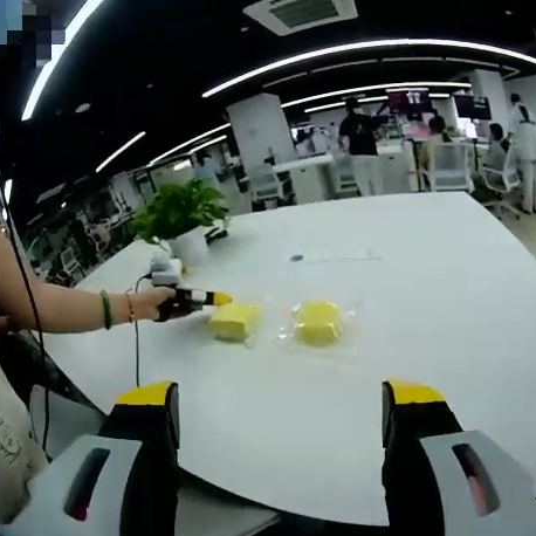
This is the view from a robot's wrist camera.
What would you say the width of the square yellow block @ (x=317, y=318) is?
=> 8.0 centimetres
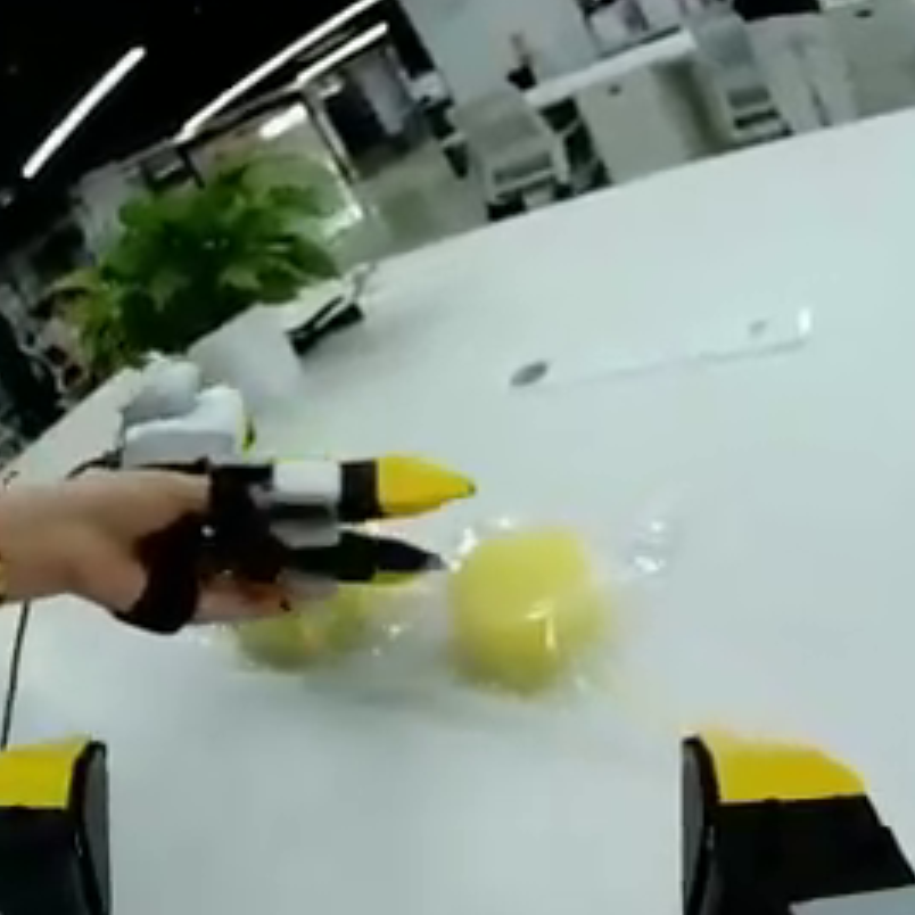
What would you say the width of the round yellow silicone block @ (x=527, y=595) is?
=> 8.0 centimetres
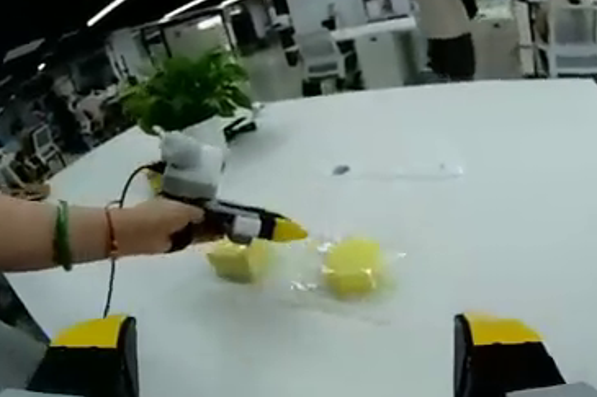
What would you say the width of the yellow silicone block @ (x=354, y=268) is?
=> 7.4 centimetres
